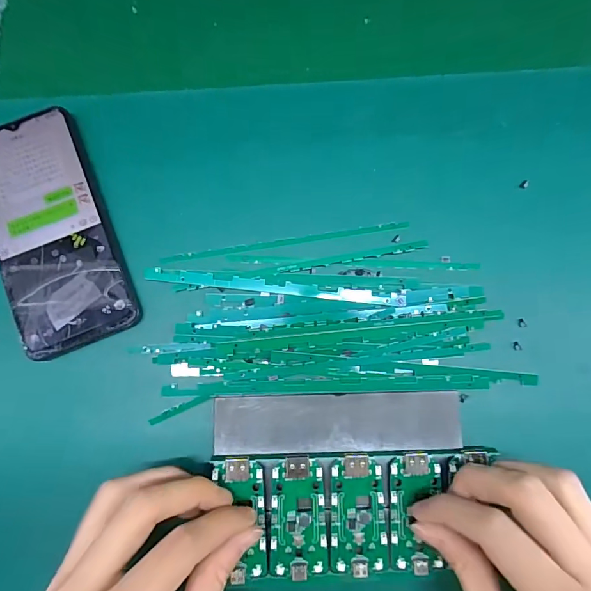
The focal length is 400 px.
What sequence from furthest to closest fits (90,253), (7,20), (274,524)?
(7,20), (90,253), (274,524)

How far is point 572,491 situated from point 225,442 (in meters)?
0.180

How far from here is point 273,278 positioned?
0.256 metres

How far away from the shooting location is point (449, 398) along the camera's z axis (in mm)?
239

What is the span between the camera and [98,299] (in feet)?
0.819

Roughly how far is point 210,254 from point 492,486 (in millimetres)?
208

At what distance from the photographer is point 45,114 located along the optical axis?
0.873 feet

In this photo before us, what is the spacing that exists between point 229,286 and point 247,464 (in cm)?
10.8

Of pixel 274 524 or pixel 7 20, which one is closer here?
pixel 274 524

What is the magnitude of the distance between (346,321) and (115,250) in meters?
0.156

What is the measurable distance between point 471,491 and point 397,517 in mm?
46

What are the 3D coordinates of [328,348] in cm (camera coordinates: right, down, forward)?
(2.1, 3.3, 24.8)

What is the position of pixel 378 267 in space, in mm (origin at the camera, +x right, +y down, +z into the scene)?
(55, -18, 261)

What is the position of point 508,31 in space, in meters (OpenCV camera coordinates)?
(0.225, -0.279, 0.417)

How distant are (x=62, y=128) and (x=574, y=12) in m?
0.471

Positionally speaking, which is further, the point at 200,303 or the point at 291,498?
the point at 200,303

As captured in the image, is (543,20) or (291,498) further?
(543,20)

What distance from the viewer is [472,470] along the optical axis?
0.679 feet

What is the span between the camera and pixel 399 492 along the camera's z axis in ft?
0.746

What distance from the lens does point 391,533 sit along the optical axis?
0.736ft

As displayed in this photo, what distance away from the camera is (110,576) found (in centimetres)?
16.9

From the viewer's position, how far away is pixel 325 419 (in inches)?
9.37

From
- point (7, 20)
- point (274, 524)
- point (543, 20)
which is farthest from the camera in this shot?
point (543, 20)
